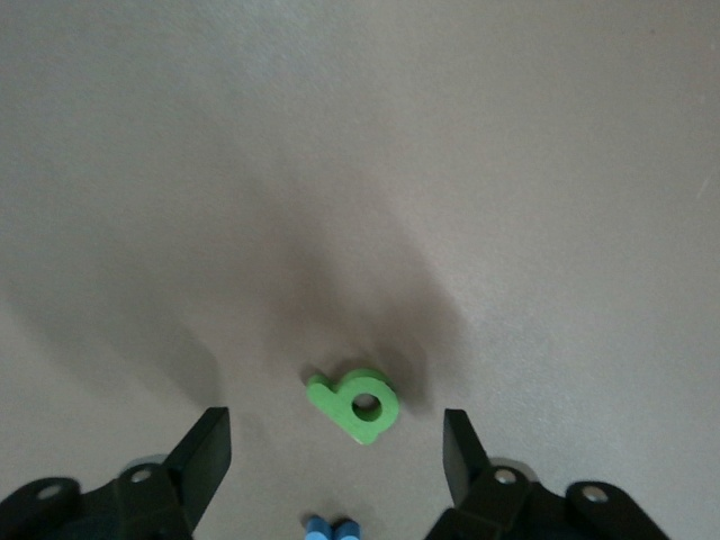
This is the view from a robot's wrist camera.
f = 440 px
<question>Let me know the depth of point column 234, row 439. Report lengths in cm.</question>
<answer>Approx. 16.8 centimeters</answer>
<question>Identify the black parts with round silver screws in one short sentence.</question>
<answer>They are the fingers of a gripper.</answer>
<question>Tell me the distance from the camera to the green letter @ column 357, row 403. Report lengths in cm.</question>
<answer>Approx. 16.3 centimeters</answer>
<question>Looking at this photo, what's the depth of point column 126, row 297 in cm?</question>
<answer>Approx. 15.7 centimeters</answer>
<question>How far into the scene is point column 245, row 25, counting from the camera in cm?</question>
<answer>Approx. 14.2 centimeters</answer>
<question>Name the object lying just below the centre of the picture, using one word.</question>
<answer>Letter</answer>
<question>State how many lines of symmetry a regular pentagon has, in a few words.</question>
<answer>Five lines of symmetry</answer>
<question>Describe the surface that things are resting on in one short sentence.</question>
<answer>It is a plain, smooth, greyish surface.</answer>
